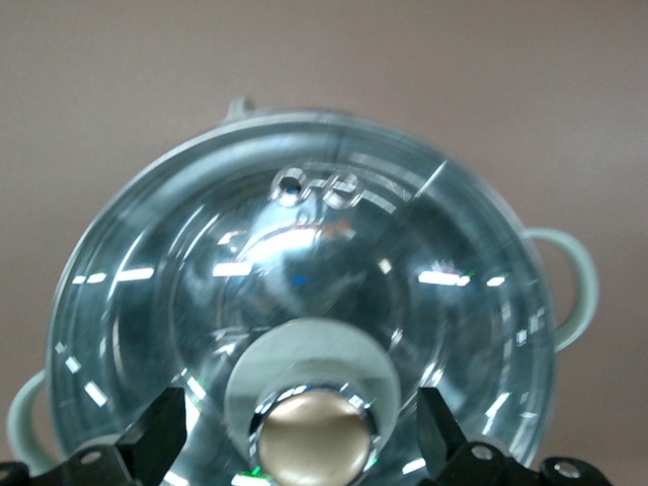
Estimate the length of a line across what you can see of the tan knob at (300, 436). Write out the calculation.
Actual span ≈ 4.0 cm
Edges: (257, 436), (373, 436)
Span in the image = 373 - 257 = 116 px
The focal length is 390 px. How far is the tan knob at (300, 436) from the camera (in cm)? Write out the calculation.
Depth = focal length * actual span / span in the image = 390 * 4.0 / 116 = 13.4 cm
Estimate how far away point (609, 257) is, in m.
0.33
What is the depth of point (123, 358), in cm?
20.1
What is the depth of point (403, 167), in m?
0.20
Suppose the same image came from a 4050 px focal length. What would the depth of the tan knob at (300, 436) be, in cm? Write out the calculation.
Depth = focal length * actual span / span in the image = 4050 * 4.0 / 116 = 139.7 cm
